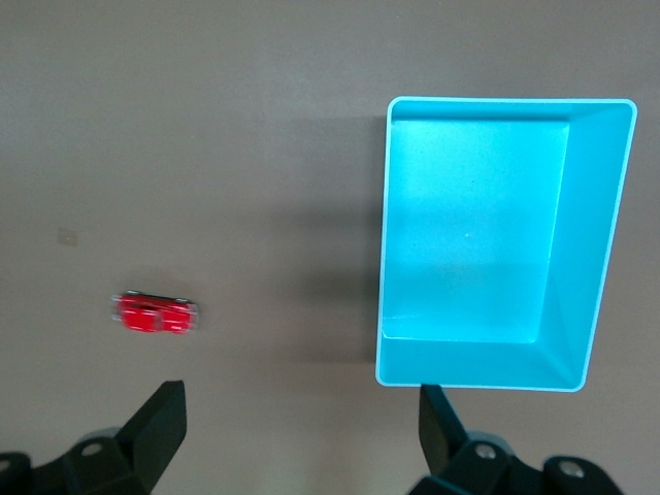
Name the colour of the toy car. Red
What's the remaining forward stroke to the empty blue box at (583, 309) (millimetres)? Approximately 278 mm
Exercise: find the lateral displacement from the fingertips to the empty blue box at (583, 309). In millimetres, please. Right 297 mm
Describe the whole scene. The camera looks down on a smooth grey surface with a small toy car on the left and an empty rectangular container on the right. The container casts a soft shadow to its left. Two dark gripper fingers reach in from the bottom of the view, and neither is holding anything.
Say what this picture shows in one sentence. A small toy car and an empty open bin sit on a plain grey surface, with two black gripper fingers at the bottom edge.
